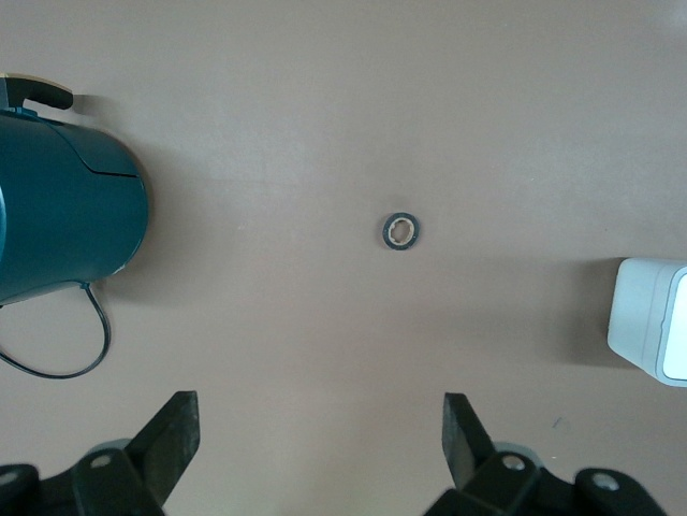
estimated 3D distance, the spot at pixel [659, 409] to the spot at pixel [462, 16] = 0.649 meters.
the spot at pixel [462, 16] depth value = 0.566 meters.
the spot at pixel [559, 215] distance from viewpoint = 0.597 meters.
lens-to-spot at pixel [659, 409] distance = 0.631 meters.
